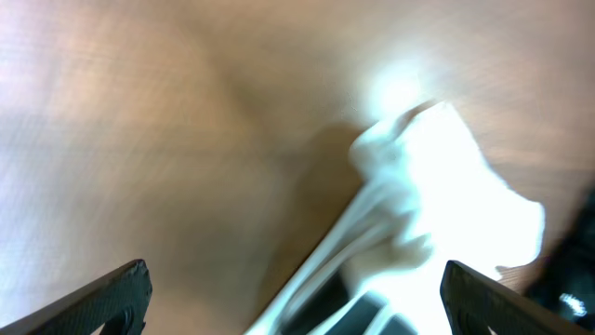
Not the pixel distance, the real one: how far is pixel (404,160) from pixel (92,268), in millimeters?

Looks like 195 millimeters.

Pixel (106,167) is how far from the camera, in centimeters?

I'd estimate 13.0 centimeters.

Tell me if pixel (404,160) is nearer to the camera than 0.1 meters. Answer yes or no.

No.

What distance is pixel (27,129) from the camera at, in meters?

About 0.115 meters.

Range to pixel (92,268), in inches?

Looks like 5.5 inches.

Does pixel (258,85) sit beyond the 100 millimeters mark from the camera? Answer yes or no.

Yes.

